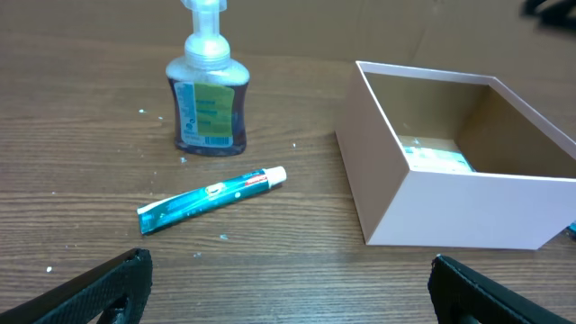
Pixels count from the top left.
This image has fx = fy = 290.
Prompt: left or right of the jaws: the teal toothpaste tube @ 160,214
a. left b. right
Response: a.

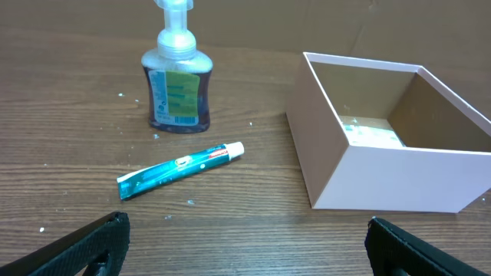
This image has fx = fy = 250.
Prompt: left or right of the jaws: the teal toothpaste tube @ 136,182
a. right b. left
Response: b.

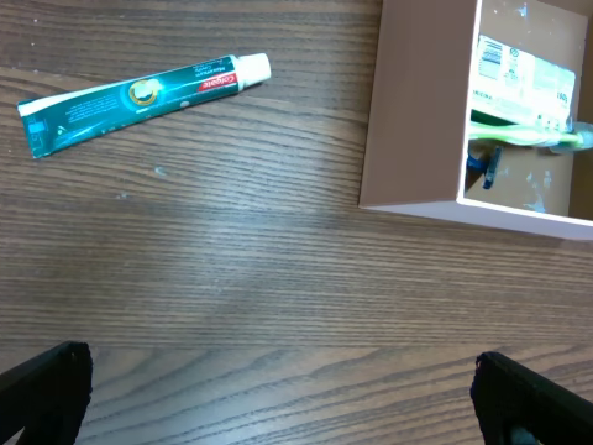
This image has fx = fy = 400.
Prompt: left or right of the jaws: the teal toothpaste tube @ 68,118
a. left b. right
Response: a.

